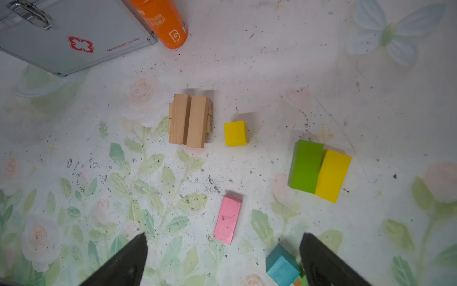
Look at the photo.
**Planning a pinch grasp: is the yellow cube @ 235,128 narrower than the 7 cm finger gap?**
yep

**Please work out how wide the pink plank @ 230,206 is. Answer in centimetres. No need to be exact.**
3 cm

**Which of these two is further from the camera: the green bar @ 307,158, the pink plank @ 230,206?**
the pink plank

